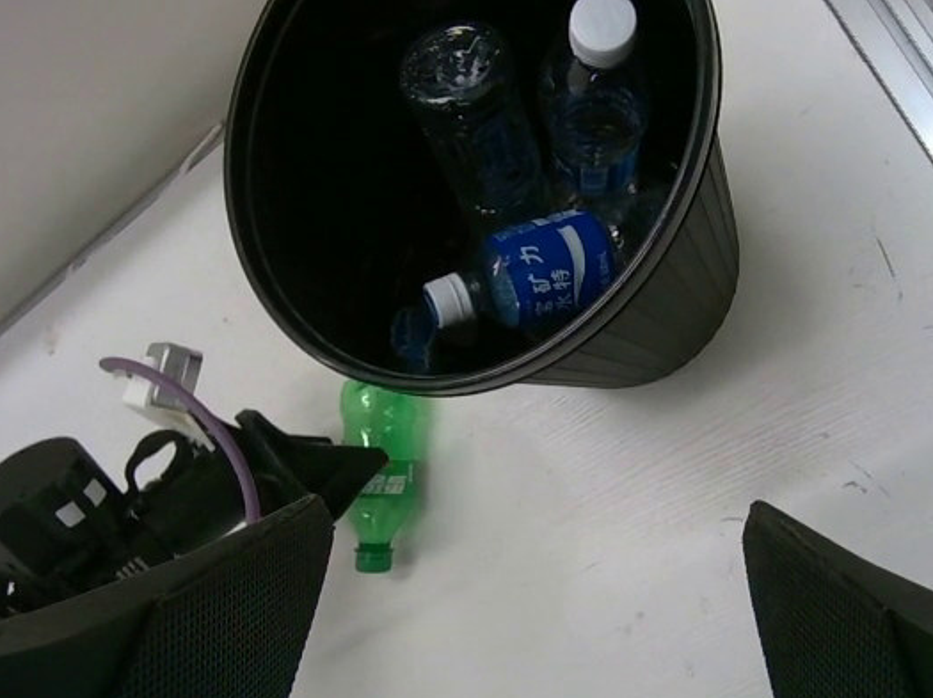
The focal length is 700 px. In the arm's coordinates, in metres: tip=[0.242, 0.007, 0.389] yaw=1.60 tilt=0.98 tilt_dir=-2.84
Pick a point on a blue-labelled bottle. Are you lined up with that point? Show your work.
Blue-labelled bottle: pixel (592, 82)
Where the gripper would land if lowered straight down: (752, 480)
Error right in the image ≈ -0.050 m
Error up in the image ≈ 0.197 m
Image right, in the arm's axes = (cos(yaw), sin(yaw)) = (cos(1.60), sin(1.60)) = (-0.029, 1.000)
Image up, in the arm's axes = (-sin(yaw), cos(yaw)) = (-1.000, -0.029)
Move = error right × image right + error up × image up = -0.050 × (-0.029, 1.000) + 0.197 × (-1.000, -0.029) = (-0.196, -0.056) m
New position = tip + move = (0.242, 0.007) + (-0.196, -0.056) = (0.046, -0.049) m
Distance to move = √((-0.196)² + (-0.056)²) = 0.204 m
Lined up (within 0.02 m)? 0.204 ≥ 0.02, so no
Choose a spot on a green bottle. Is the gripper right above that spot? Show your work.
Green bottle: pixel (382, 420)
Where the gripper would land if lowered straight down: (752, 480)
Error right in the image ≈ -0.285 m
Error up in the image ≈ 0.045 m
Image right, in the arm's axes = (cos(yaw), sin(yaw)) = (cos(1.60), sin(1.60)) = (-0.029, 1.000)
Image up, in the arm's axes = (-sin(yaw), cos(yaw)) = (-1.000, -0.029)
Move = error right × image right + error up × image up = -0.285 × (-0.029, 1.000) + 0.045 × (-1.000, -0.029) = (-0.037, -0.286) m
New position = tip + move = (0.242, 0.007) + (-0.037, -0.286) = (0.205, -0.279) m
Distance to move = √((-0.037)² + (-0.286)²) = 0.288 m
Lined up (within 0.02 m)? 0.288 ≥ 0.02, so no
